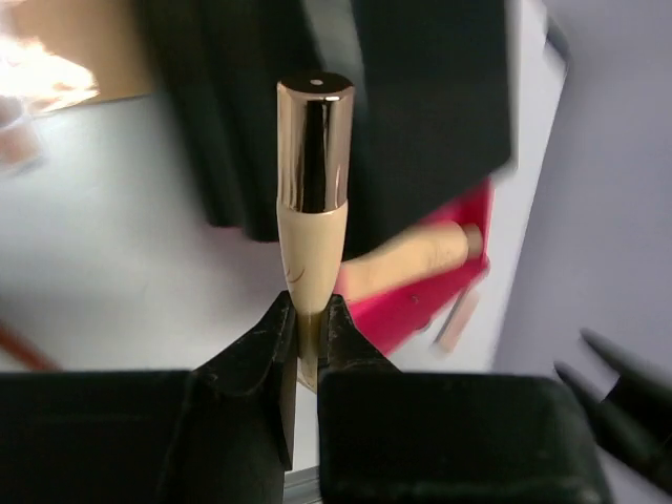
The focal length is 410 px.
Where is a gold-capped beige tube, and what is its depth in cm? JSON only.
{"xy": [316, 100], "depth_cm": 7.8}
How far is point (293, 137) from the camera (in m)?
0.085
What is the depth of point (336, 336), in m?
0.100
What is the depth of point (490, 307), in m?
0.727
